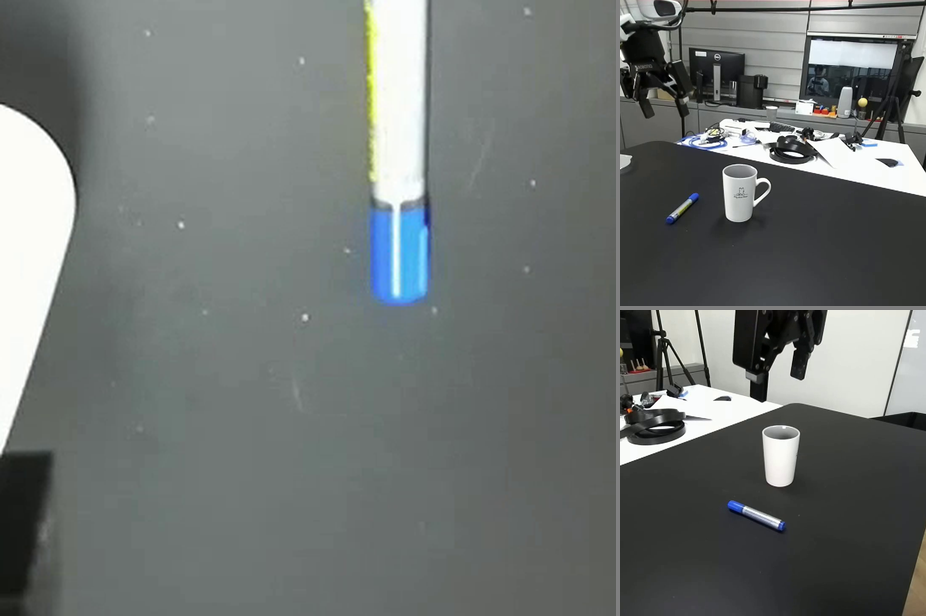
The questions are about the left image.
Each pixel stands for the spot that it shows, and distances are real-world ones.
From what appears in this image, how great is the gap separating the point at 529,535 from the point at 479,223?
14.0 cm

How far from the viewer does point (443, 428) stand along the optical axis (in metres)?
0.473

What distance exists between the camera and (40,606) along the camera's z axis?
135 mm

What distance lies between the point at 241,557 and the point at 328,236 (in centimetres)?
15.5

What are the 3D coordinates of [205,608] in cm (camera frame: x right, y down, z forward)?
(-4.4, 13.0, 52.7)

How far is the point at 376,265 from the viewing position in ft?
1.387

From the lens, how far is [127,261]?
44.1cm

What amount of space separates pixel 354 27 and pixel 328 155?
44mm

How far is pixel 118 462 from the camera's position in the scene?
0.488 m

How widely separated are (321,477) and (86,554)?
110 millimetres

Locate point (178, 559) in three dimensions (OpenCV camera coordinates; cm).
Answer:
(-5.5, 10.6, 51.3)

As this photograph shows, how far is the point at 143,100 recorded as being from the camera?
410 mm

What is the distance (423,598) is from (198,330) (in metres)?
0.155

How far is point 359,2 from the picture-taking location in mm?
392

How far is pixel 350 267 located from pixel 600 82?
10.1 centimetres

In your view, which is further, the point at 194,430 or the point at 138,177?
the point at 194,430

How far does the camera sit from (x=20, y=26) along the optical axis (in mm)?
399

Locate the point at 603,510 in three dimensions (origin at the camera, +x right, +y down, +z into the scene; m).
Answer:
(0.112, 0.078, 0.489)

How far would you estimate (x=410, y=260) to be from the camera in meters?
0.418
